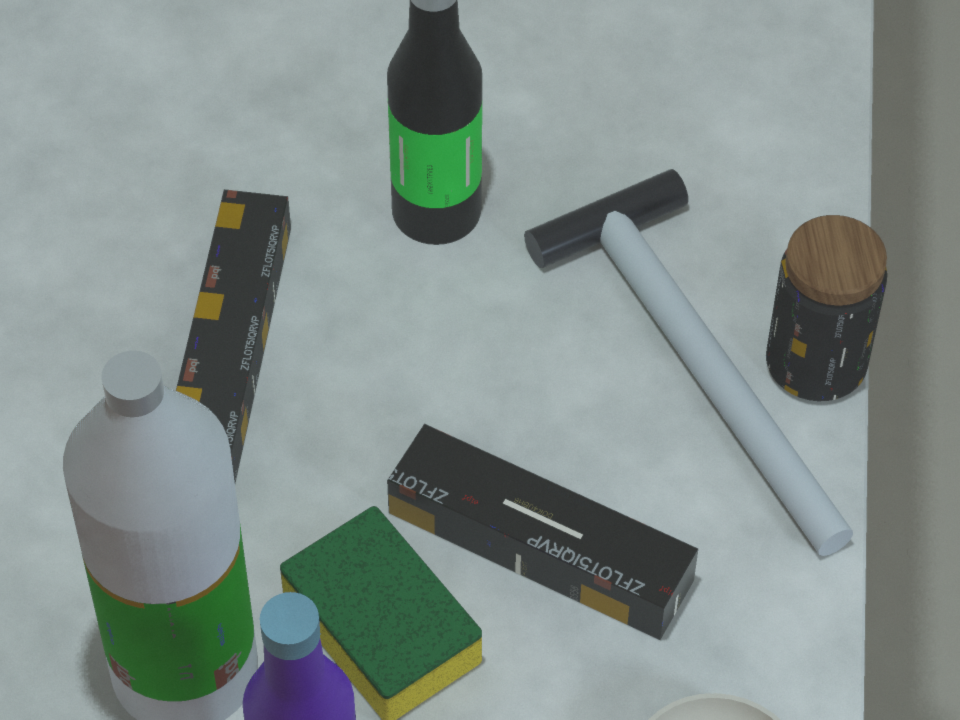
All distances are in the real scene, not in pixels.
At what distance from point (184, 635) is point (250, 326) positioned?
277mm

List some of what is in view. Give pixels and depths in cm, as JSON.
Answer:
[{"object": "hammer", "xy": [691, 339], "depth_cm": 171.6}, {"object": "bottle", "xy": [162, 546], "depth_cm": 140.9}]

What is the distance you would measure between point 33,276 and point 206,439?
412 mm

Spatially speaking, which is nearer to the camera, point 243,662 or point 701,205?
point 243,662

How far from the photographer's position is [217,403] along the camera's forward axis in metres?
1.67

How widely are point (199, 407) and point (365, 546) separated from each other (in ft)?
0.75

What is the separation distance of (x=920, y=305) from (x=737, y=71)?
982 millimetres

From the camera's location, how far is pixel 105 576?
1.45 m

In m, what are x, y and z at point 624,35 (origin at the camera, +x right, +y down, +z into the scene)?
(0.101, -0.228, 1.892)

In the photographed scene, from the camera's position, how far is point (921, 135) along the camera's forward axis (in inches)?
115.45

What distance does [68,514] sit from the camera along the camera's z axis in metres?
1.67

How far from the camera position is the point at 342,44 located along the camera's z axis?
1886 mm

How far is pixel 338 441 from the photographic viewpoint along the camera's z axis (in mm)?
1700

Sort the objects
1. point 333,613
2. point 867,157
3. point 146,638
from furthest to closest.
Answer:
1. point 867,157
2. point 333,613
3. point 146,638

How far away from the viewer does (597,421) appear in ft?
5.61

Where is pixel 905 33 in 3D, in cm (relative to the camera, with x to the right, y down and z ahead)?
(47.6, -36.5, 301.5)

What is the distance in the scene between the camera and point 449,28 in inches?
64.45

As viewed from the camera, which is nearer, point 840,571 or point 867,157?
point 840,571
